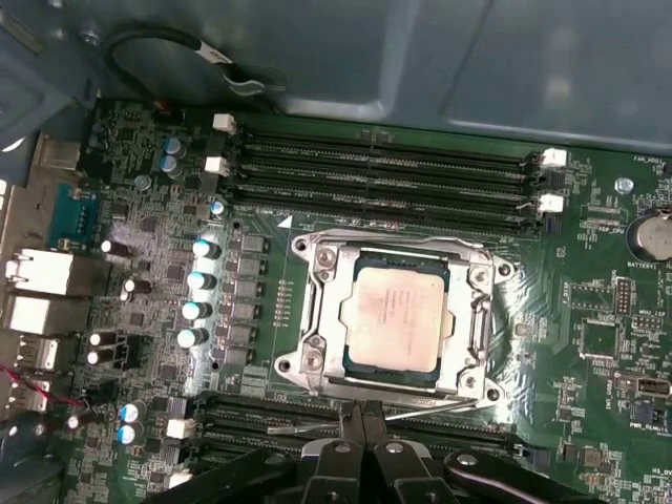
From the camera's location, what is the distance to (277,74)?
0.576 ft

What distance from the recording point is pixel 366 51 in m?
0.15

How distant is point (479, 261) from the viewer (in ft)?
0.62

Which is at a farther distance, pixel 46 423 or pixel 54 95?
pixel 46 423

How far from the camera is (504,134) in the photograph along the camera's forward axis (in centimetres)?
19.4

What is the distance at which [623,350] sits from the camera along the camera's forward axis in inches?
7.28

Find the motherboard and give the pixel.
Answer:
[135, 210]

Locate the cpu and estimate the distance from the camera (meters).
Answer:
(396, 316), 0.182 meters

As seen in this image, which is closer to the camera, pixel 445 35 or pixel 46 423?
pixel 445 35

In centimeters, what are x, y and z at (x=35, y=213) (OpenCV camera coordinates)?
(-13.0, -1.9, 17.9)

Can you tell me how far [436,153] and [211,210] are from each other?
10.7cm

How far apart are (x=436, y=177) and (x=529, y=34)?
0.239ft

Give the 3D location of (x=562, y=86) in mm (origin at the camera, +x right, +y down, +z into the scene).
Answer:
(85, -63, 154)

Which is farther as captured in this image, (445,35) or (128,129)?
(128,129)

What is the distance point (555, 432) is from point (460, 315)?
67 millimetres

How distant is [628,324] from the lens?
0.610 feet

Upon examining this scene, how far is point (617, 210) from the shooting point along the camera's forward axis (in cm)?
19.2

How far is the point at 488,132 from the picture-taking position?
0.639 feet

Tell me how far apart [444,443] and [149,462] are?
0.435 ft
